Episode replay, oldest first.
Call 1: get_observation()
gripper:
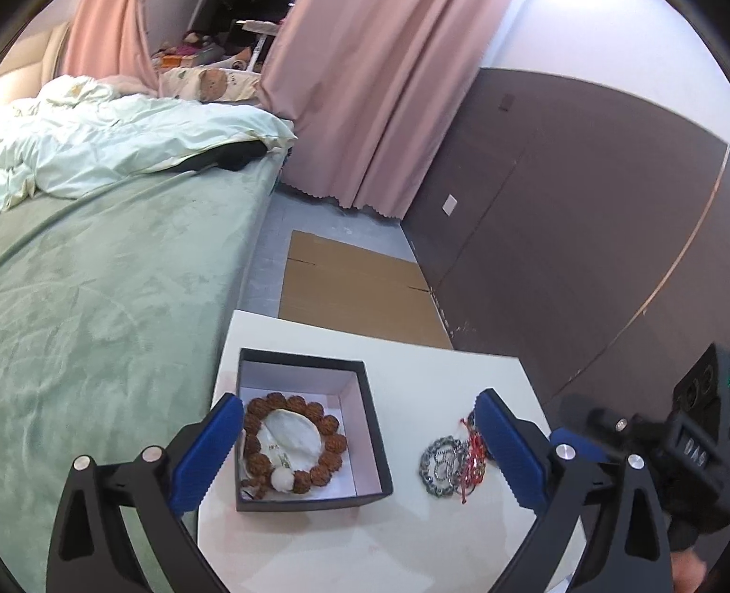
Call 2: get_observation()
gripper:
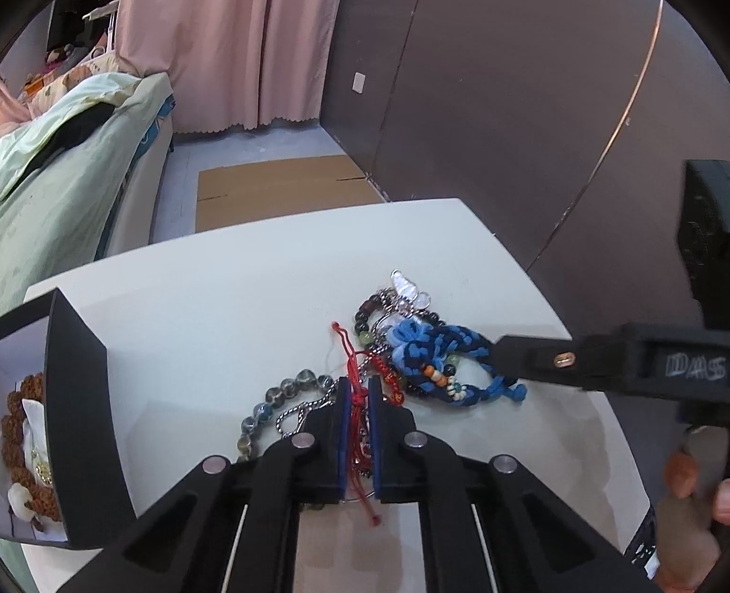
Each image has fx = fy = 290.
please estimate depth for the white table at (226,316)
about 0.157m
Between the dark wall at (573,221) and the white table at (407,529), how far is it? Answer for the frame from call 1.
about 0.895m
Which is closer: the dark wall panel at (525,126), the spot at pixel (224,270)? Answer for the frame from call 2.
the spot at pixel (224,270)
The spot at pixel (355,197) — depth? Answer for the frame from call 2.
about 1.040m
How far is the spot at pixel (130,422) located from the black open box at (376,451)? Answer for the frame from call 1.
about 0.206m
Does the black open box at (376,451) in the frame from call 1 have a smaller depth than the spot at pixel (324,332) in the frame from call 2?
nope
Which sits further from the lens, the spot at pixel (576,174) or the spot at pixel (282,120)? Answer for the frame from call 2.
the spot at pixel (282,120)
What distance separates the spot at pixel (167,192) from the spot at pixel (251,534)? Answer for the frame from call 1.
about 0.543m
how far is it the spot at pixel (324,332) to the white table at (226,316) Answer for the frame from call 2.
about 0.059m
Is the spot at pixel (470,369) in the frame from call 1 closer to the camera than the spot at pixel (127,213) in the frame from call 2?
yep
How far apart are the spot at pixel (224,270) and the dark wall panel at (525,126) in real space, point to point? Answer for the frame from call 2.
about 0.640m
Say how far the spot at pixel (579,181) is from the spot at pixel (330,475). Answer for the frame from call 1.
about 0.988m
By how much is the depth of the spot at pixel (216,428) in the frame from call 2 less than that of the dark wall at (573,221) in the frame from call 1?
0.580m
